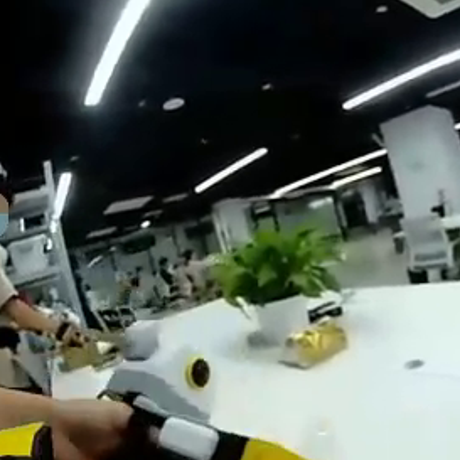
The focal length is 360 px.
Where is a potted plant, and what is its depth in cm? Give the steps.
Location: (278, 270)
Opposite edges: (252, 305), (318, 233)
Size in pixels = √((318 - 252)² + (305 - 233)²) = 98 px
Real size ≈ 26.7 cm
Depth = focal length · real size / size in pixels = 360 · 26.7 / 98 = 98.1 cm
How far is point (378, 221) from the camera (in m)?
5.444
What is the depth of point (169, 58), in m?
2.818
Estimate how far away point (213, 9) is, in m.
2.298
